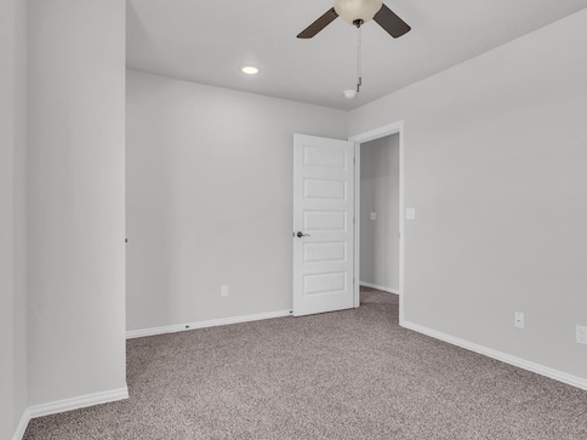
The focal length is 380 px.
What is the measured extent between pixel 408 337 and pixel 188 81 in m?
3.31

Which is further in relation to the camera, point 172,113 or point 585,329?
point 172,113

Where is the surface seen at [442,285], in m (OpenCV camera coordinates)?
(1.40, 0.61, 3.52)

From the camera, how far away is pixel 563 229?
2579mm

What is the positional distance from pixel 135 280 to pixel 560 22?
4.04m

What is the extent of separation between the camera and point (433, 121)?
364 centimetres

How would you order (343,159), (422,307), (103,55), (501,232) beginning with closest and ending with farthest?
(103,55)
(501,232)
(422,307)
(343,159)

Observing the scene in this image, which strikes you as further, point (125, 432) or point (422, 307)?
point (422, 307)

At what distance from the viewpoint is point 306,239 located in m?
4.43

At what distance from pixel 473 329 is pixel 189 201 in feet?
9.57

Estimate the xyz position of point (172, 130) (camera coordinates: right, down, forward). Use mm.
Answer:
(-1178, -884, 3866)

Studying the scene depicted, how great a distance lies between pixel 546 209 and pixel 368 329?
198 cm

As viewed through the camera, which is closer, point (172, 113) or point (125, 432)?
point (125, 432)

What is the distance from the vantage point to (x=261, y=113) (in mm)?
4321

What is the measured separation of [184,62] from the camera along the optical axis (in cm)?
348

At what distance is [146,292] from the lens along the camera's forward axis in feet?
12.3

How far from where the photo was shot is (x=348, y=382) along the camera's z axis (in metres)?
2.58

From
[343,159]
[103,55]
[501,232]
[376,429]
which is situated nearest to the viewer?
[376,429]

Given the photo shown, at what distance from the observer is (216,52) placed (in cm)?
327

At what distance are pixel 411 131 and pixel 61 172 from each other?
10.1 ft

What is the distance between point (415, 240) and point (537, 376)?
1.58 m

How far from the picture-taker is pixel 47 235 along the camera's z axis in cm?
225

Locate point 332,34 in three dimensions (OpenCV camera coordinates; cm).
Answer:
(30, -140, 289)
